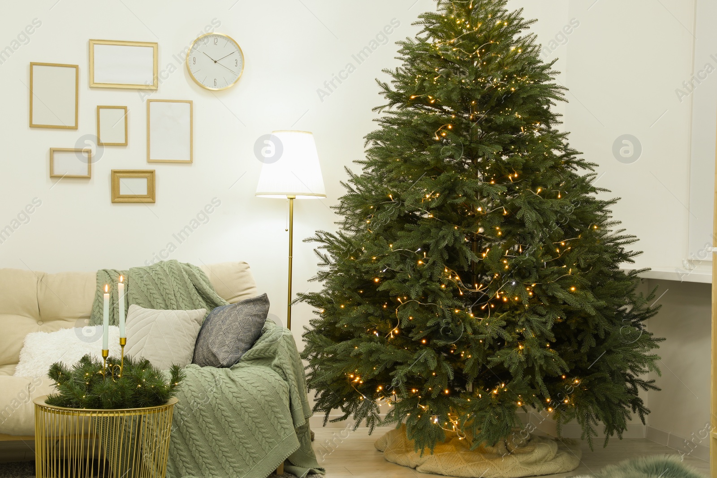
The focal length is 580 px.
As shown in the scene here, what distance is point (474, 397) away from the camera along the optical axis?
2336mm

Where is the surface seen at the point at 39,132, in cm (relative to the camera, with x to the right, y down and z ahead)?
(-171, -57, 309)

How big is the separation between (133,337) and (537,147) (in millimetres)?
1923

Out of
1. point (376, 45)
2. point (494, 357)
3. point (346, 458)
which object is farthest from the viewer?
point (376, 45)

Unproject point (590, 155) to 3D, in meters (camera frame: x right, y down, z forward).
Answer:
(1.35, -0.48, 3.35)

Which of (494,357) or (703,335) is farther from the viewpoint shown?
(703,335)

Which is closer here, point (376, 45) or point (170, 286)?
point (170, 286)

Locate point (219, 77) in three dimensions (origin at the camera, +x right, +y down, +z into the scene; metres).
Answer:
(-0.78, -0.91, 3.24)

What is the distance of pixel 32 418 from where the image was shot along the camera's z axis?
2193mm

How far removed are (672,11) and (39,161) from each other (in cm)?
343

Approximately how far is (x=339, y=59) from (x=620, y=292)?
1991 mm

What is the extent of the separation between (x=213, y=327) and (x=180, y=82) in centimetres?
146

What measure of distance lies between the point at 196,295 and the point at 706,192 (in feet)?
8.35

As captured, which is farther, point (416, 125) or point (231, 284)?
point (231, 284)

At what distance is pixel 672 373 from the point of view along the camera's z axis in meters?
2.97

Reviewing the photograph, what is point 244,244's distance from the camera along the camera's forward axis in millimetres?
3301

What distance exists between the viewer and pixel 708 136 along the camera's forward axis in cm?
280

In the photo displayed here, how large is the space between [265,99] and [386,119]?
1003 mm

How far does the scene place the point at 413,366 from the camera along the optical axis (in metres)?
2.26

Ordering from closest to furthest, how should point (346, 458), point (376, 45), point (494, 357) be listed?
point (494, 357) → point (346, 458) → point (376, 45)

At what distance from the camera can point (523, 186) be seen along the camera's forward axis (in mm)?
2357

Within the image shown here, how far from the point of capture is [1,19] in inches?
120

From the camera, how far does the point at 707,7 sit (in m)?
2.82
